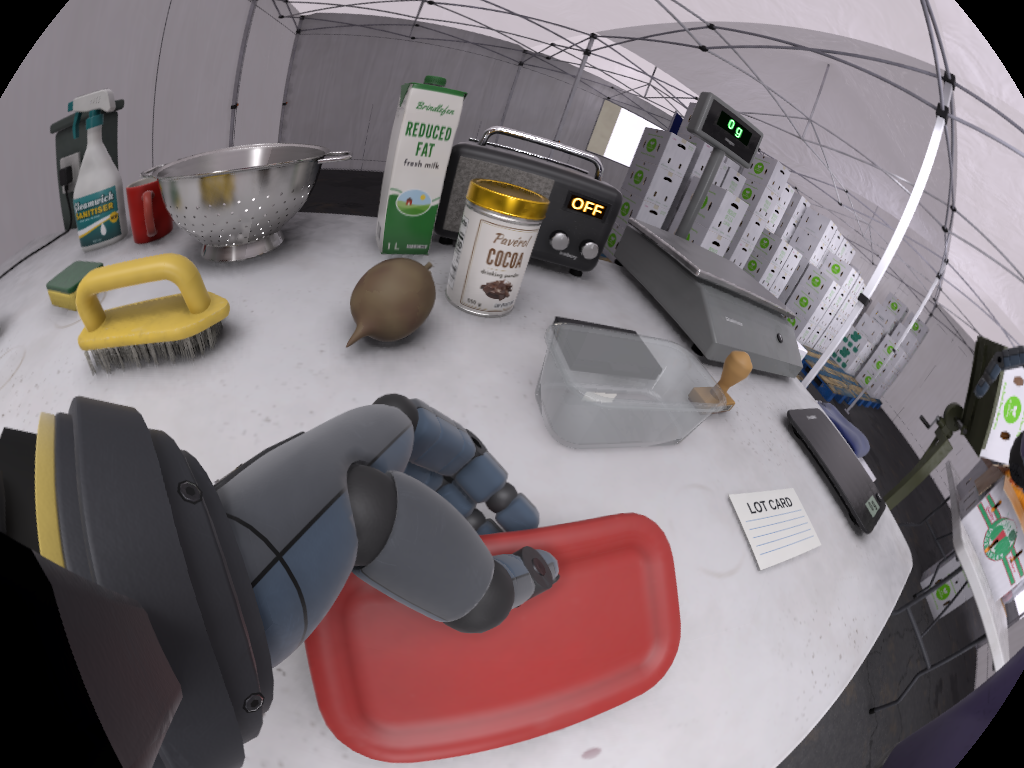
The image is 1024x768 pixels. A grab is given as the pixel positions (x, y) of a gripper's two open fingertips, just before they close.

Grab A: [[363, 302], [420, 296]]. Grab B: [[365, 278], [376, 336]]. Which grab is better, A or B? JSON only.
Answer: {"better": "B", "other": "too_narrow"}

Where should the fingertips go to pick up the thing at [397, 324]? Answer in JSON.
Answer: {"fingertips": [[349, 291], [434, 314]]}

